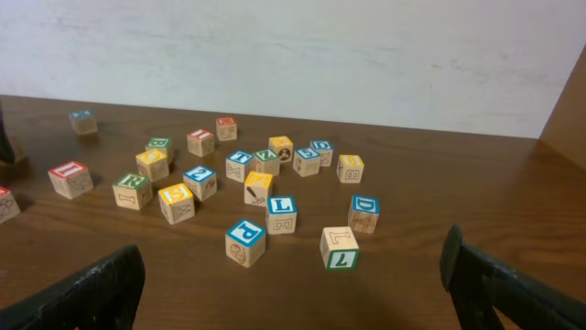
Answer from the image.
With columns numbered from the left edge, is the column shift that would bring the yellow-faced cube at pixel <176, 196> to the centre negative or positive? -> Positive.
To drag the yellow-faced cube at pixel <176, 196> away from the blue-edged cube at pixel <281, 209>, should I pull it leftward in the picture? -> Yes.
